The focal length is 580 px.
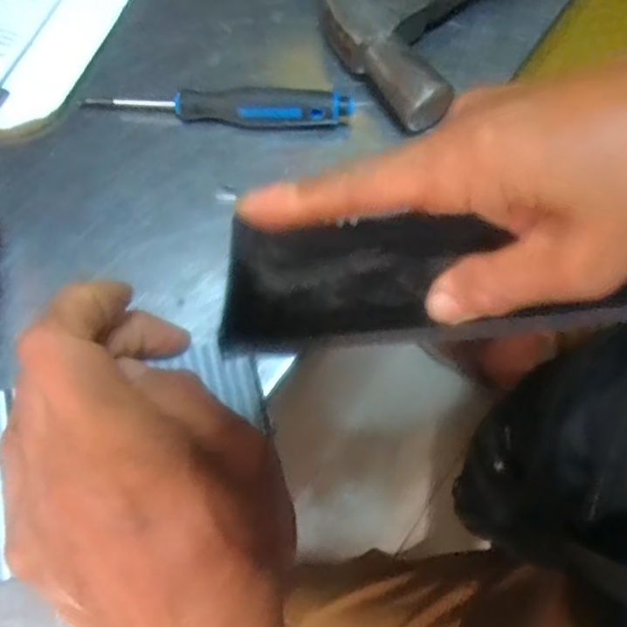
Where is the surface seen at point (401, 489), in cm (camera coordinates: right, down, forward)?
(14.5, 29.1, 95.1)

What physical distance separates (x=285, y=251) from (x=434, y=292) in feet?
0.196

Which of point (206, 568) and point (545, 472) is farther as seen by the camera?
point (545, 472)

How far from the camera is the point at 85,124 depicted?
0.299m

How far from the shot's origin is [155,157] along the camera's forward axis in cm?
29.5

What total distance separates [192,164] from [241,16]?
98 millimetres

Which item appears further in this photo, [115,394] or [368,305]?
[368,305]

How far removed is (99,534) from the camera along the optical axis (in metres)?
0.176

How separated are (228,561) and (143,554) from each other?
2.6 centimetres

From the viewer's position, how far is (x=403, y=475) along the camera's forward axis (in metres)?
0.954

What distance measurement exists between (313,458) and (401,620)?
0.543 m

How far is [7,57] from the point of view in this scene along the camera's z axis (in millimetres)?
305

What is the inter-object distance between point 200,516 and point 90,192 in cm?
18.3

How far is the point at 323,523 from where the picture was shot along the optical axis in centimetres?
93.1

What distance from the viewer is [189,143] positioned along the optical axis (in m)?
0.296

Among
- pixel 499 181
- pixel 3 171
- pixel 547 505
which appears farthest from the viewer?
pixel 547 505

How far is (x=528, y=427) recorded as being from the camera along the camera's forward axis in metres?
0.405

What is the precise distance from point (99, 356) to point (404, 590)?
35.0 centimetres

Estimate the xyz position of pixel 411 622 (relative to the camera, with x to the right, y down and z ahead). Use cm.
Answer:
(7.0, 22.0, 41.1)

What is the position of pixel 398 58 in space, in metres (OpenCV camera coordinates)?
(0.042, -0.124, 0.281)

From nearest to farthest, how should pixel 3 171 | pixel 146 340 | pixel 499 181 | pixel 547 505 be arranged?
pixel 499 181 → pixel 146 340 → pixel 3 171 → pixel 547 505

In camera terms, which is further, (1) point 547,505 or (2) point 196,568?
(1) point 547,505

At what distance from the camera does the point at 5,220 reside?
0.281 metres
